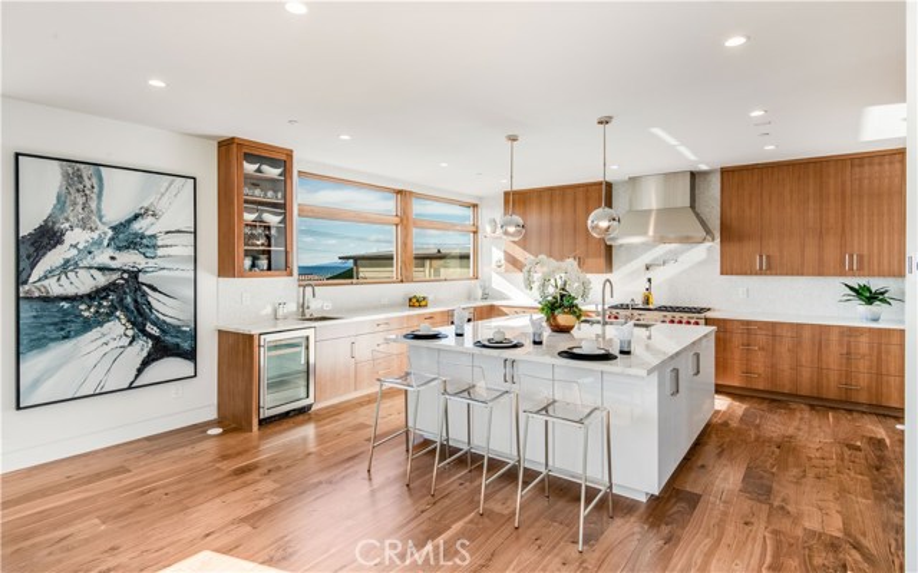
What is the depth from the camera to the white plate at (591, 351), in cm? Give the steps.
Opposite edges: (568, 349), (610, 352)
Actual size across the view ≈ 25.5 cm
Size in the image = √((610 - 568)² + (352 - 349)²) = 42 px
Focal length ≈ 480 px
Distance = focal length × actual size / size in the image = 480 × 25.5 / 42 = 291.4 cm
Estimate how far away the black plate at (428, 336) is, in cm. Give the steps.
Opposite edges: (403, 335), (447, 336)
Actual size across the view ≈ 33.9 cm
Size in the image = √((447 - 403)² + (336 - 335)²) = 44 px
Distance = focal length × actual size / size in the image = 480 × 33.9 / 44 = 369.8 cm
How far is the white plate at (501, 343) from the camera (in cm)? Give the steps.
Opposite edges: (476, 343), (520, 343)
Actual size across the view ≈ 31.0 cm
Size in the image = 520 - 476 = 44 px
Distance = focal length × actual size / size in the image = 480 × 31.0 / 44 = 338.2 cm
